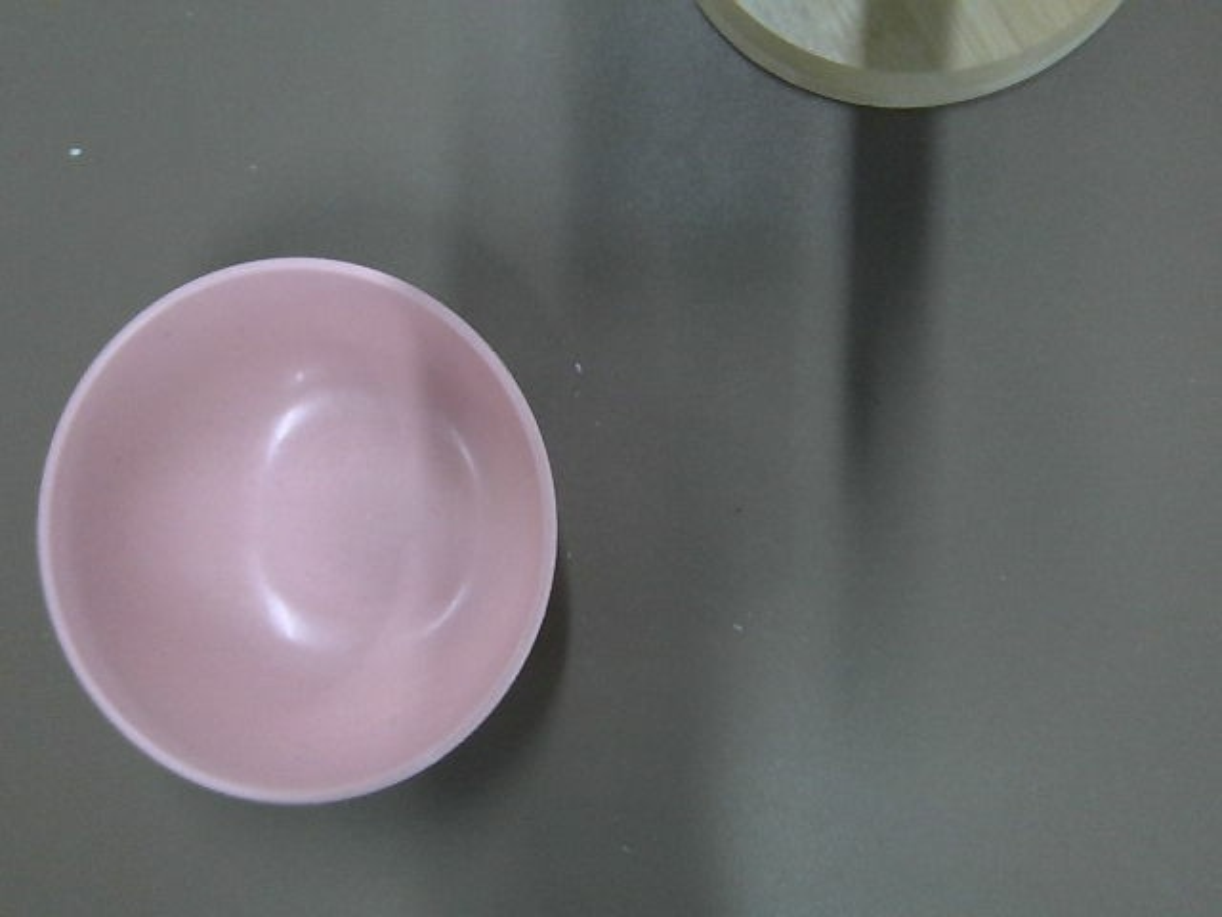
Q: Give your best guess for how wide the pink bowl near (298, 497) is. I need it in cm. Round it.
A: 13 centimetres
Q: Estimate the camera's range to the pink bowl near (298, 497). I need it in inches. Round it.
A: 11 inches
